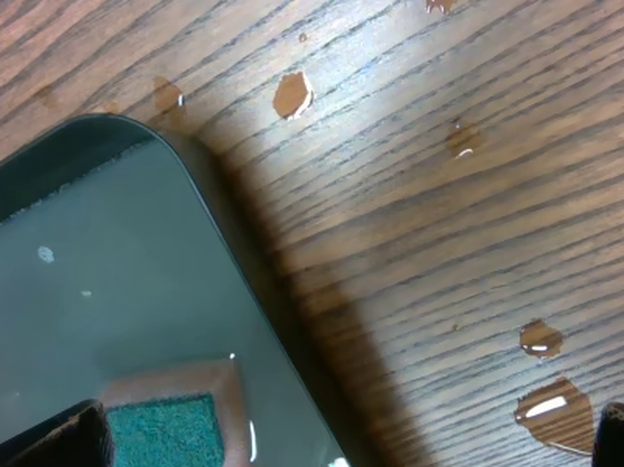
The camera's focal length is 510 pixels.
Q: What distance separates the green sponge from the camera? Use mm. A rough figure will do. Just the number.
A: 186
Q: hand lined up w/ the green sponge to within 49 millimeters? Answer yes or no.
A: no
